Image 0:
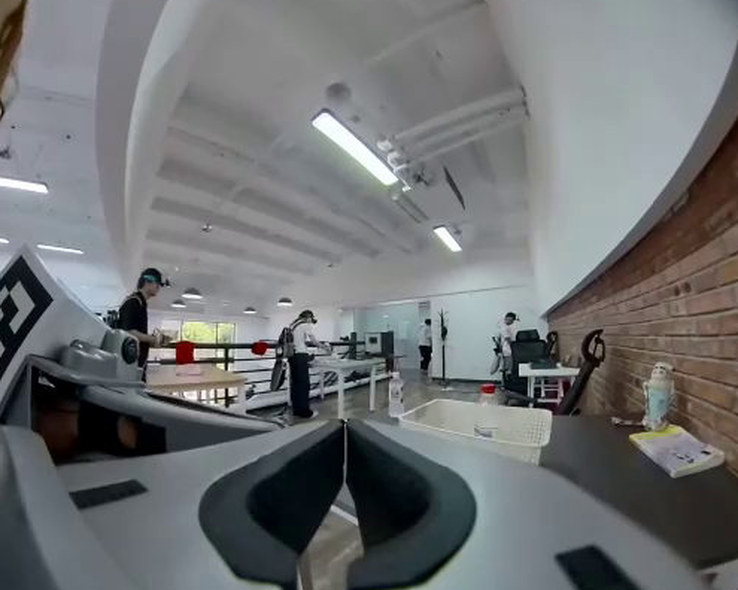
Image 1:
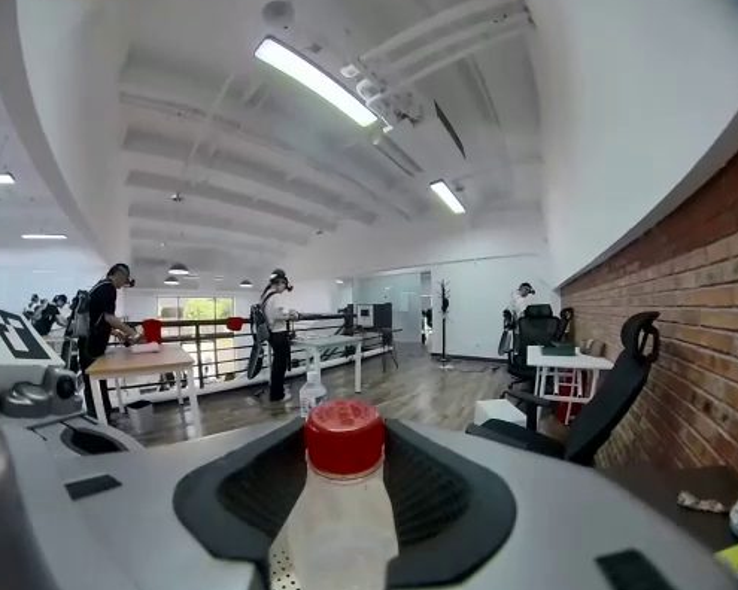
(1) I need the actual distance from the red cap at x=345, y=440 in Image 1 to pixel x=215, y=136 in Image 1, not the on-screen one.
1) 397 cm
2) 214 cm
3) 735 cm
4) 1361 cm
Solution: 1
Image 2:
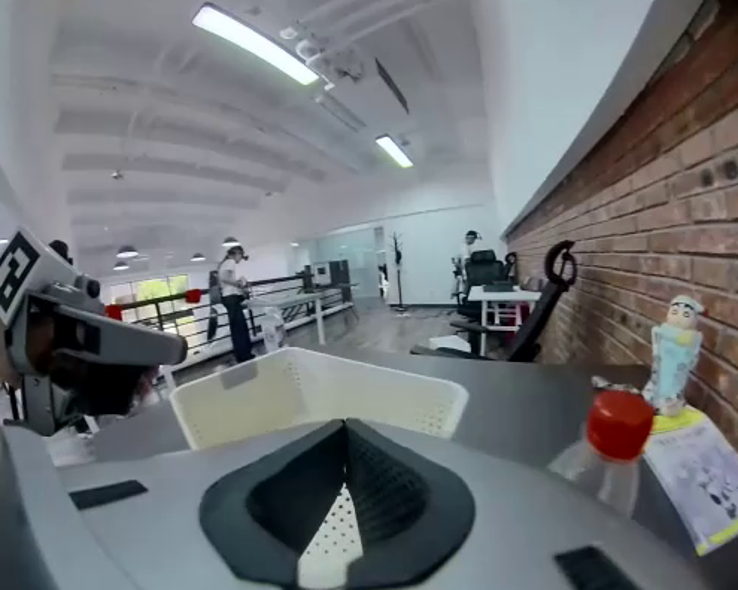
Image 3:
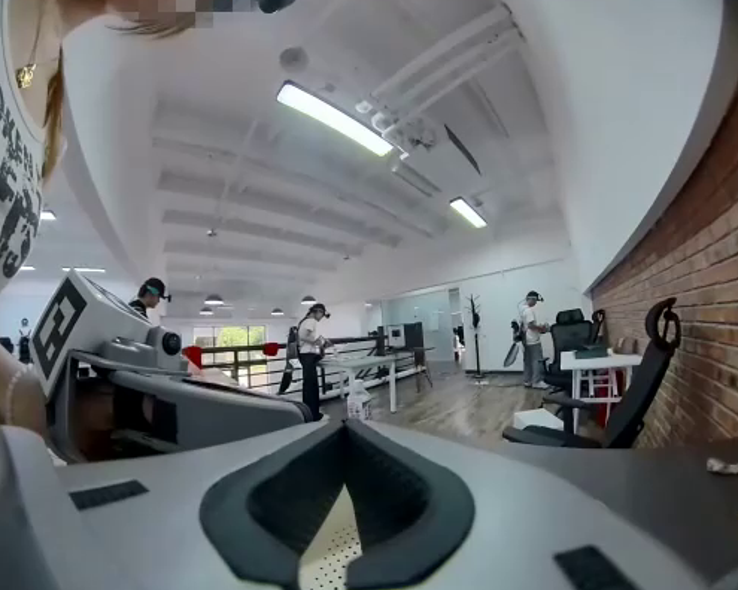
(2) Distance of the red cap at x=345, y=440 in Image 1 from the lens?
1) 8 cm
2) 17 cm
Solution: 1
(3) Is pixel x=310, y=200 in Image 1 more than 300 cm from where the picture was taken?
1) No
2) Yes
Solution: 2
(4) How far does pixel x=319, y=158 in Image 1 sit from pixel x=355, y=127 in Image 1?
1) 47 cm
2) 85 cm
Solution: 2
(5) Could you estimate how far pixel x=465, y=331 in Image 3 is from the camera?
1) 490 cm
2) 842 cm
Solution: 1
